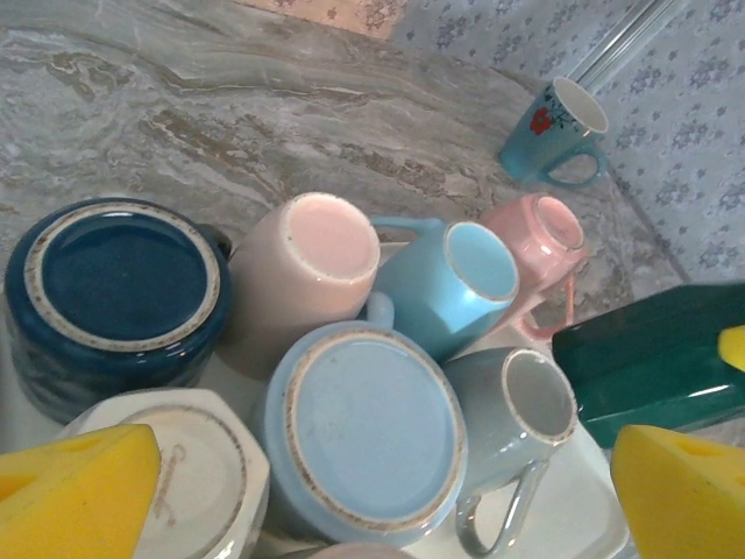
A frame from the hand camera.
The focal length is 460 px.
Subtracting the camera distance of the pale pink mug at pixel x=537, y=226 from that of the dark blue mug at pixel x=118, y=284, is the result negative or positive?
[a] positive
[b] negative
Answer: [b]
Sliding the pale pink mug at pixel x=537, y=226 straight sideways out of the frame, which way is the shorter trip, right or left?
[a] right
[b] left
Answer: [a]
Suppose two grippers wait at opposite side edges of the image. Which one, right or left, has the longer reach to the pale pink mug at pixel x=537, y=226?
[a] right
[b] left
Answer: [b]
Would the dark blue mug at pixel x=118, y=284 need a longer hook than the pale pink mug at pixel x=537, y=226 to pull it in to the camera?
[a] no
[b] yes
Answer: [a]
